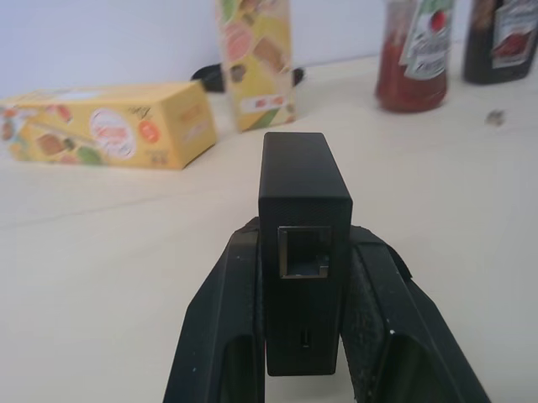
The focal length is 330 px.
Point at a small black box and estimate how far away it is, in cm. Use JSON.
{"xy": [305, 201], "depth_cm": 6.9}
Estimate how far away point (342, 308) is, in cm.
7.8
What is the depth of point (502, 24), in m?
0.325
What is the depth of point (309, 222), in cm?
7.1
